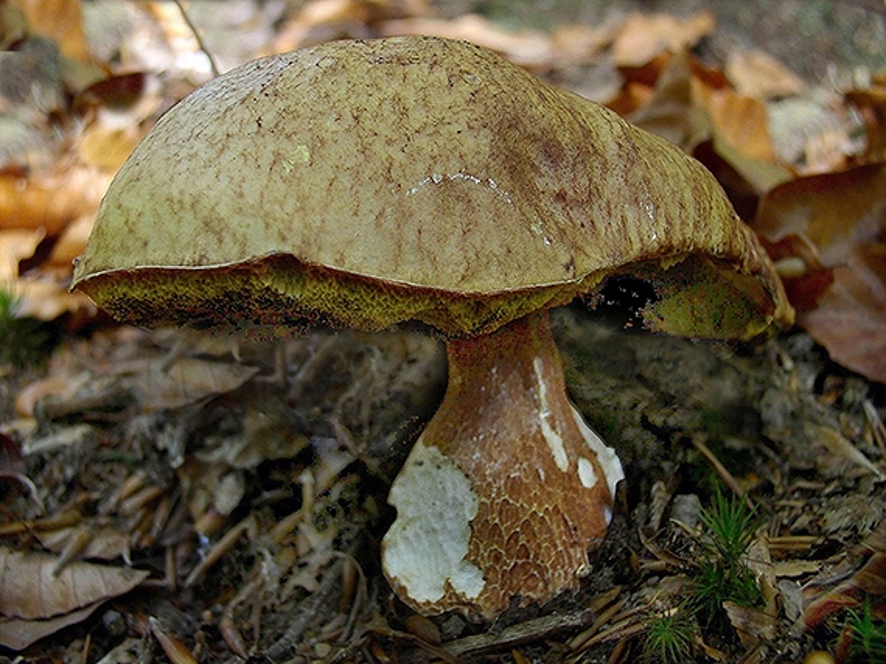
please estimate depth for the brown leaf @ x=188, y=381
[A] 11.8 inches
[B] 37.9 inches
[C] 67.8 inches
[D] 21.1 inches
A

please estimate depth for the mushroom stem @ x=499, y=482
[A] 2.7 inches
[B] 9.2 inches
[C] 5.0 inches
B

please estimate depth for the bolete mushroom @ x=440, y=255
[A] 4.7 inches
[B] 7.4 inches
B

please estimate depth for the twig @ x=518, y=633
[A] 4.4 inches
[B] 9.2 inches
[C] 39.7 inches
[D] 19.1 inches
B

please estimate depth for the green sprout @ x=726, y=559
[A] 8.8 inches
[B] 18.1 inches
A

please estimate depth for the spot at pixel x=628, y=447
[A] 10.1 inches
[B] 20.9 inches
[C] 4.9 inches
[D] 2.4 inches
A

